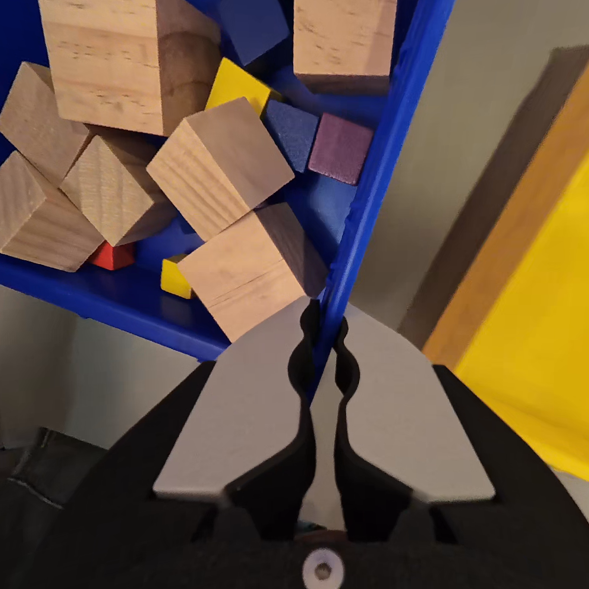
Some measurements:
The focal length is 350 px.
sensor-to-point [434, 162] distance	26.7cm
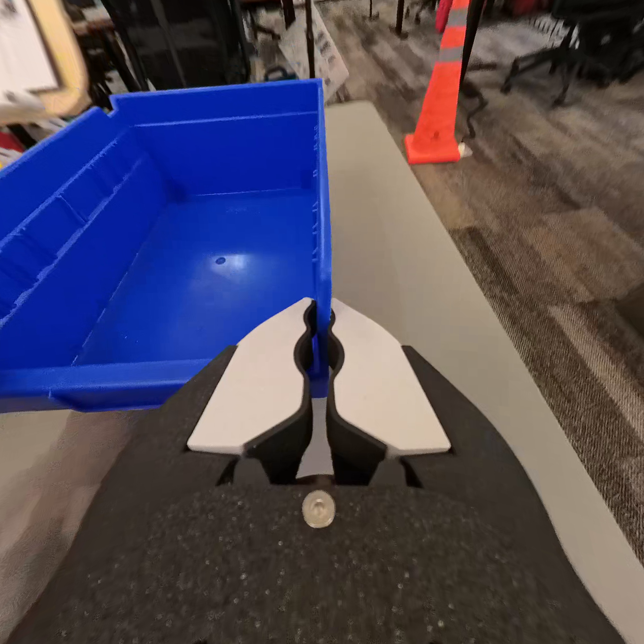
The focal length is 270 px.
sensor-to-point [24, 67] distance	30.2cm
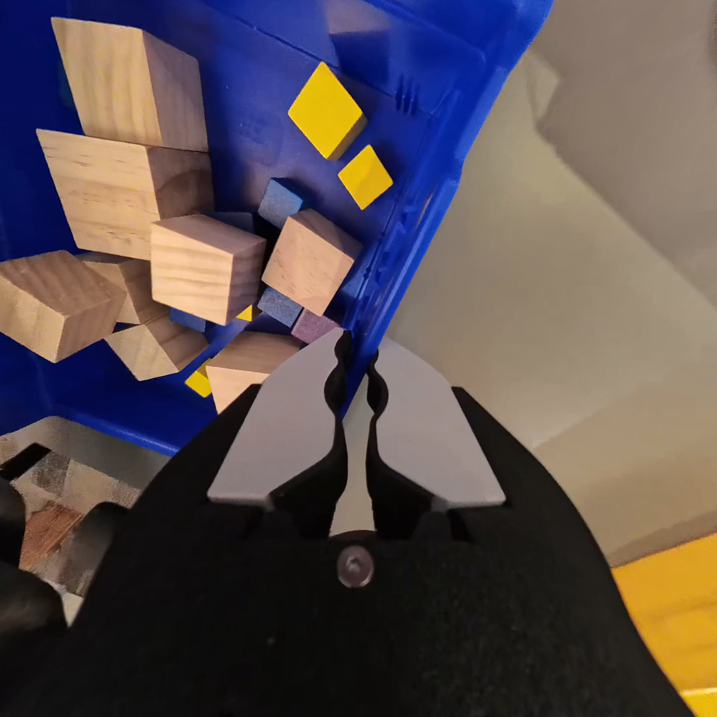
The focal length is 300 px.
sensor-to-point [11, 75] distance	13.4cm
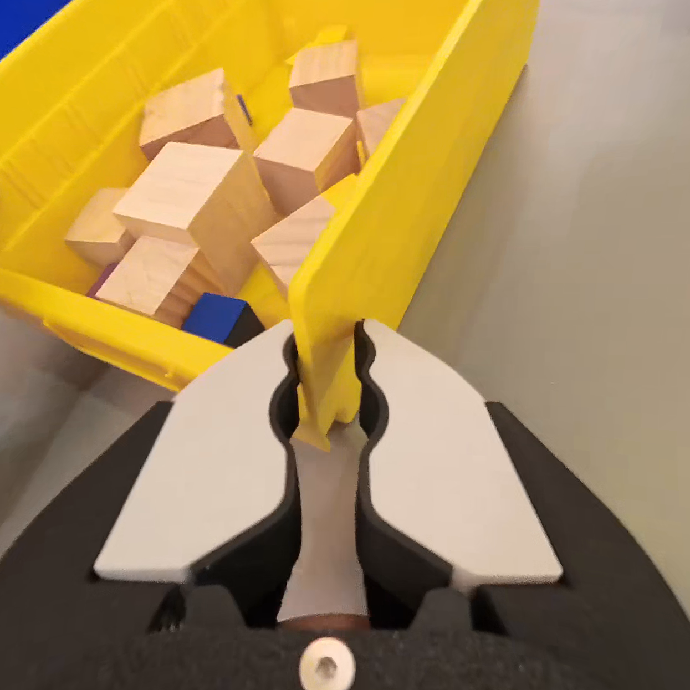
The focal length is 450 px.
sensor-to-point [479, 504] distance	7.3cm
